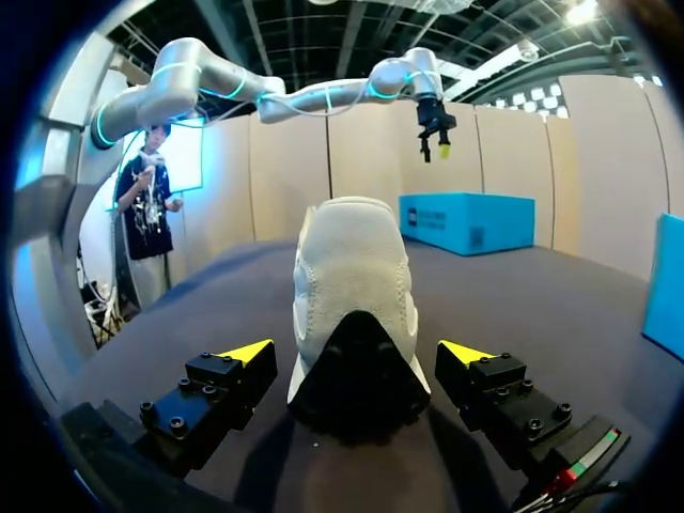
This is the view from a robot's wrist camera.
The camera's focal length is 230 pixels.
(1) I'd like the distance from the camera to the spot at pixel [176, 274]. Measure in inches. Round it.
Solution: 57 inches
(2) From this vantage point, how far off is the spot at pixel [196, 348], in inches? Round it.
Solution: 7 inches
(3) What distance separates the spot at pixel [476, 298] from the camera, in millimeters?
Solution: 262 millimeters
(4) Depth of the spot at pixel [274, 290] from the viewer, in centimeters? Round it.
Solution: 34 centimeters
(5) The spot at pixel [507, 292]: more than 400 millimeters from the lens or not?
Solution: no
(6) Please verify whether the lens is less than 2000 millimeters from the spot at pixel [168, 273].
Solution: yes
